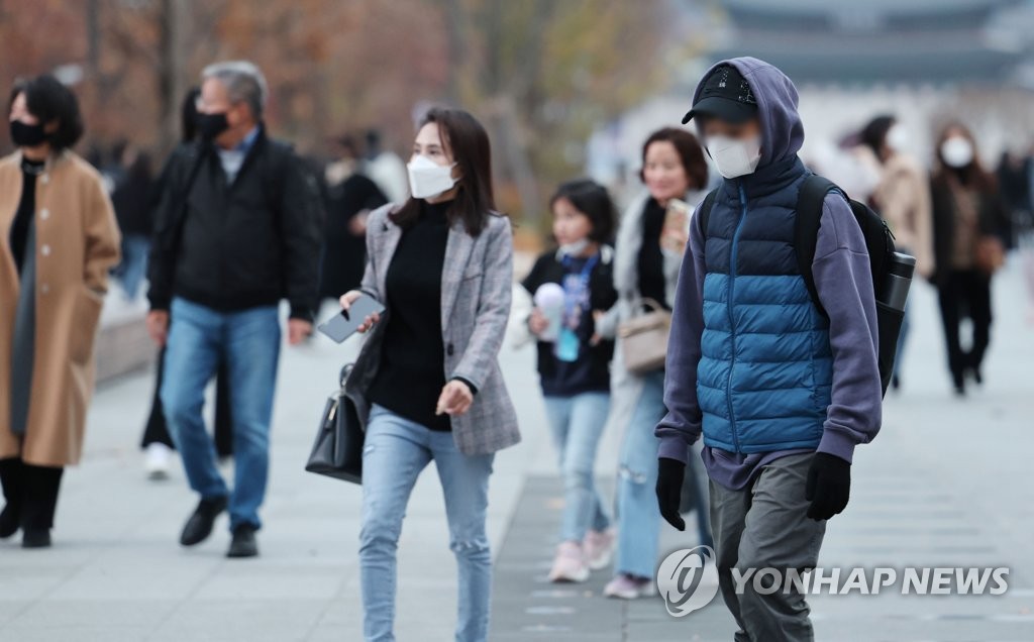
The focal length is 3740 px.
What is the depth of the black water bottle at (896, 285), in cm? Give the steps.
Opposite edges: (906, 254), (891, 308)
Actual span ≈ 14.1 cm
Apparent span = √((906 - 891)² + (308 - 254)²) = 56 px
Distance from the camera = focal length · actual span / apparent span = 3740 · 14.1 / 56 = 941.7 cm
